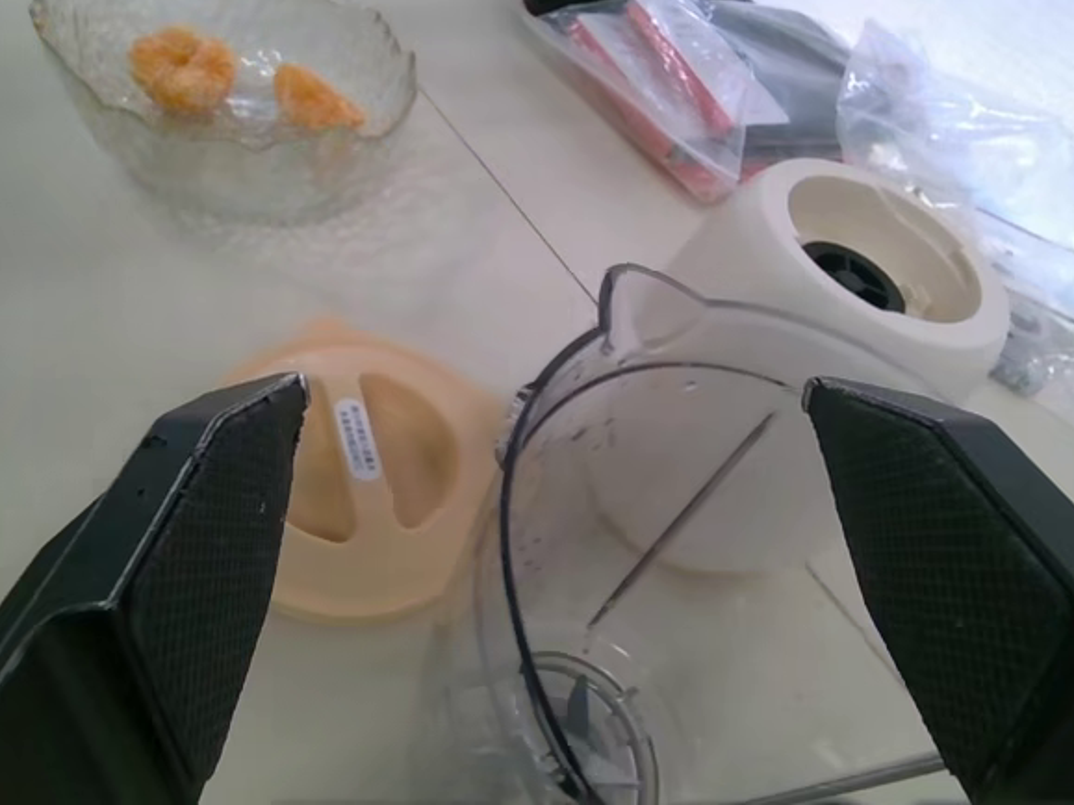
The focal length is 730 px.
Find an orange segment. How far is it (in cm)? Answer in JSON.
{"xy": [180, 67], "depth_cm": 37.9}
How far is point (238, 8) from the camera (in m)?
0.42
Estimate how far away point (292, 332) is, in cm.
34.0
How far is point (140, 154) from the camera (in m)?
0.36
